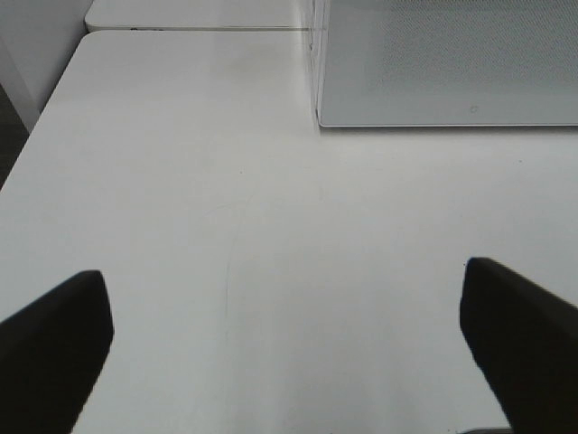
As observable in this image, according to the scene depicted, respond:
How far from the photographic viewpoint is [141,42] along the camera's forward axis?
2.273 ft

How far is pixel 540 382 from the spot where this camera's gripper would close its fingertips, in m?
0.060

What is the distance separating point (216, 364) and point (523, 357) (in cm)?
30.2

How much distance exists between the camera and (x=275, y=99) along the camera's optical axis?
59.6 cm

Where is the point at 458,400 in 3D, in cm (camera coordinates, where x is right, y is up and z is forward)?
(13.0, -15.5, 34.2)

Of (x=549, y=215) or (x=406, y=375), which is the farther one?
(x=549, y=215)

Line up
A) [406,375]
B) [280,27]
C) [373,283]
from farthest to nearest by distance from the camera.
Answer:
[280,27] > [373,283] > [406,375]

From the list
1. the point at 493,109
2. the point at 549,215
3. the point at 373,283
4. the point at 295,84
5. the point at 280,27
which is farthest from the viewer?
the point at 280,27

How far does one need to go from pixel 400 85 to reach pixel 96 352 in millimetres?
456

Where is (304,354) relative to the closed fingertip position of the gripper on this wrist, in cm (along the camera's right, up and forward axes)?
(1.4, -9.7, 24.5)

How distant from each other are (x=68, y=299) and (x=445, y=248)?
0.392m

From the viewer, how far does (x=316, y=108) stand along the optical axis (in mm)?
560

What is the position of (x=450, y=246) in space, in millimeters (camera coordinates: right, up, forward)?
(159, -48, 437)

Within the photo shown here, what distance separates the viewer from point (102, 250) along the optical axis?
17.11 inches

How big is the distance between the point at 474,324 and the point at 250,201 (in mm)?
372

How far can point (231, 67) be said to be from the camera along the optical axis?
0.648 m

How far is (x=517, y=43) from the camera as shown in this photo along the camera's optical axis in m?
0.466

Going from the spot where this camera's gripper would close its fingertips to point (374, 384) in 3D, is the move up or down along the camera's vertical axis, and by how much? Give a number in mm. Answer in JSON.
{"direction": "down", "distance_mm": 114}

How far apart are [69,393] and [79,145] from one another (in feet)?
1.613

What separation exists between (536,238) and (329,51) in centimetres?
28.0

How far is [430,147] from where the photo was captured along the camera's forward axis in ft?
1.739

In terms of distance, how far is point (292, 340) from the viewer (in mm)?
373

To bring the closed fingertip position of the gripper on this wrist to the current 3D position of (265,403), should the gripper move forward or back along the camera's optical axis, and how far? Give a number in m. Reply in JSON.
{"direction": "forward", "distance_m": 0.220}

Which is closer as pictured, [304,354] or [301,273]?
[304,354]

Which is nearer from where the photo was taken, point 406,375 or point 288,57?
point 406,375

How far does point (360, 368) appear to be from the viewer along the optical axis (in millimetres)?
358

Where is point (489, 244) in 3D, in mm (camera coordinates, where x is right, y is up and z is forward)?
(197, -46, 438)
